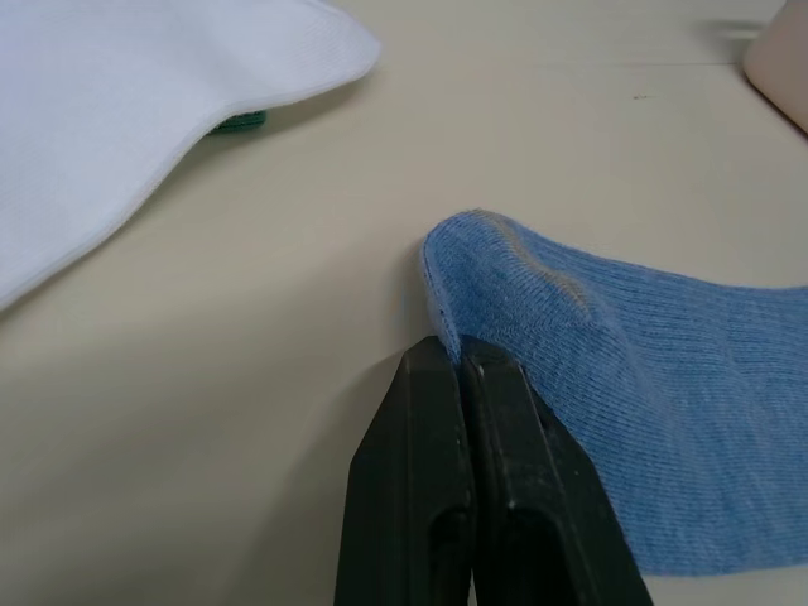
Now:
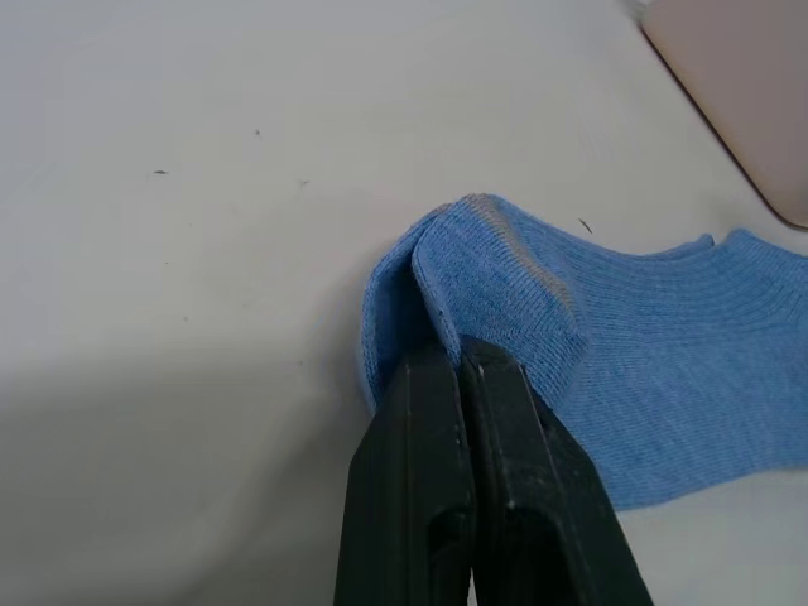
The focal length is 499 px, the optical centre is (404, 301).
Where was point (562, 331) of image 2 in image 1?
moved
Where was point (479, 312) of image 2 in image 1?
moved
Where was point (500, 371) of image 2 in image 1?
on the gripper
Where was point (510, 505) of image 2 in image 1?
on the gripper
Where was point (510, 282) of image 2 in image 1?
moved
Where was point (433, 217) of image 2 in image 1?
moved
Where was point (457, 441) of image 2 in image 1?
on the gripper
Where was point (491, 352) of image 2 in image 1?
on the gripper
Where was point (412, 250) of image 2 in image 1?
moved
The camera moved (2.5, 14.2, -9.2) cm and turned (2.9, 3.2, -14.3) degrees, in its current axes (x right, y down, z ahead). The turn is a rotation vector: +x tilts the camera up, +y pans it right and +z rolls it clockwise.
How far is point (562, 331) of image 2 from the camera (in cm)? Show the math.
Same point in image 1: it moved, so can't triangulate
Depth by eye ≈ 10.5 cm
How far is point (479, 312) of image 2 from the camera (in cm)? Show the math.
Same point in image 1: it moved, so can't triangulate
Depth by eye ≈ 10.0 cm
